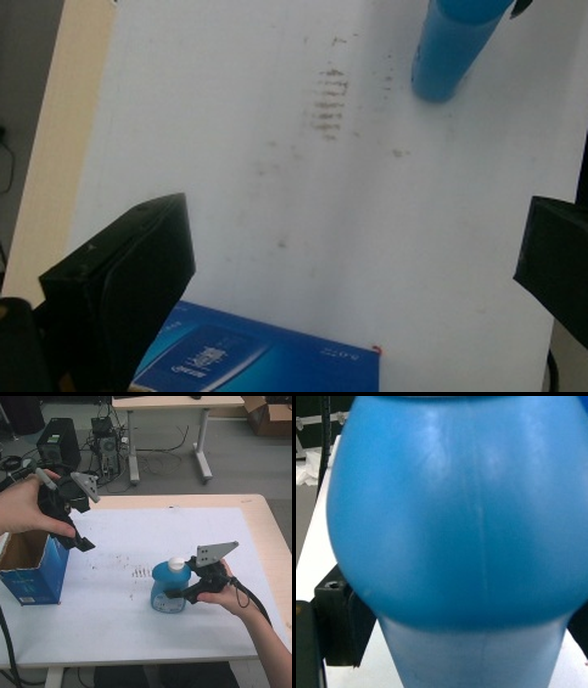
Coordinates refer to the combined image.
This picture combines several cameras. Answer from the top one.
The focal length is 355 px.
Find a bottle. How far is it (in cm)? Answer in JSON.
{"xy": [450, 49], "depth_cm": 23.3}
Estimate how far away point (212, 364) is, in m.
0.246
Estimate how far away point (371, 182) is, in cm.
34.2
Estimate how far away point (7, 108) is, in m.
1.241
